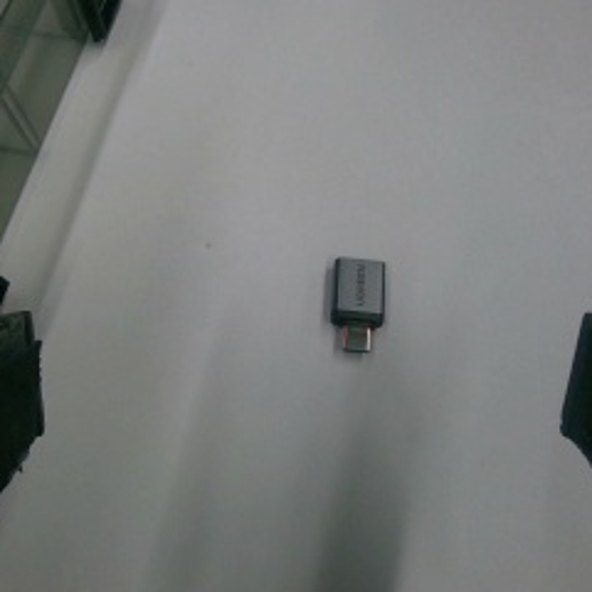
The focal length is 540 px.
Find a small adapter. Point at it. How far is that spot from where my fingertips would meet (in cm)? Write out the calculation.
Where the fingertips would meet: pixel (299, 331), depth ≈ 11.4 cm
Small adapter: pixel (356, 309), depth ≈ 14.9 cm
Forward = object depth − fingertip depth = 14.9 − 11.4 = 3.5 cm
Right of the fingertips ≈ 1.9 cm
Down from the fingertips ≈ -0.4 cm
Straight-line distance = √(forward² + right² + down²) = √(3.5² + 1.9² + (-0.4)²) = 4.0 cm
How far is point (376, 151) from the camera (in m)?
0.17
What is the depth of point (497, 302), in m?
0.16
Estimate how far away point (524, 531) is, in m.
0.14
